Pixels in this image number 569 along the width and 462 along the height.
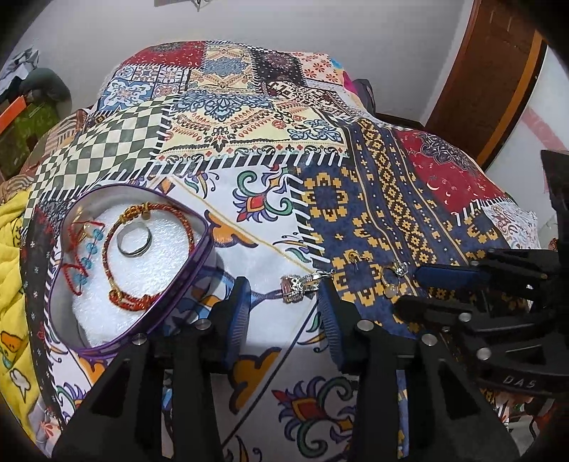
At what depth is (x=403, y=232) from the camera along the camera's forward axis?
0.175m

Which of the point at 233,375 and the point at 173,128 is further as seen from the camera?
the point at 173,128

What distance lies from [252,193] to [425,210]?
16.7 centimetres

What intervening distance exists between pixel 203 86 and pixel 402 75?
1.726 m

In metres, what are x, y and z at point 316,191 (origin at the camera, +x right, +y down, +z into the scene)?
(0.025, -0.030, 0.174)

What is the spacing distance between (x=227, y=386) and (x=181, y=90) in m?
0.547

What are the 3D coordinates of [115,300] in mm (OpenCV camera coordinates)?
(-82, 34, 77)

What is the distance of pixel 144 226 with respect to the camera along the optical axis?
104 millimetres

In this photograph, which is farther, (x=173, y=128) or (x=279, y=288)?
(x=173, y=128)

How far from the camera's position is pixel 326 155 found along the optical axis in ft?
0.589

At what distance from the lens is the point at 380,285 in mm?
135

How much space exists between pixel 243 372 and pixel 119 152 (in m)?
0.207

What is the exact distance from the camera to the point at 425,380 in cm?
4.6

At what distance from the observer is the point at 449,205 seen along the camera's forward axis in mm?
177

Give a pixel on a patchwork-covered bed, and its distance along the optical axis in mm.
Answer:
(249,117), 188 mm

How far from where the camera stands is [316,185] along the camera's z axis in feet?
0.574

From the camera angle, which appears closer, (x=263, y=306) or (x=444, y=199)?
(x=263, y=306)

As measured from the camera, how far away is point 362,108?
573 millimetres
